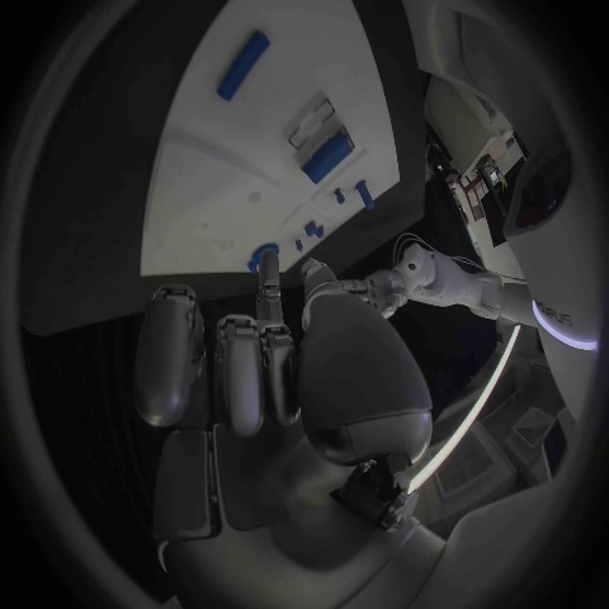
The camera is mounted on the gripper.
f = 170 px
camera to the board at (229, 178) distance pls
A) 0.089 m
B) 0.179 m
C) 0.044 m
B) 0.179 m
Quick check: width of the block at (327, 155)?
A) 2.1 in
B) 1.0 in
B) 1.0 in
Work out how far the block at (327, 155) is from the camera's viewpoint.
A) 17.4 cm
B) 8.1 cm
A) 17.4 cm
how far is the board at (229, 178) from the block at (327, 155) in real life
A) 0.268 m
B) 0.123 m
B) 0.123 m
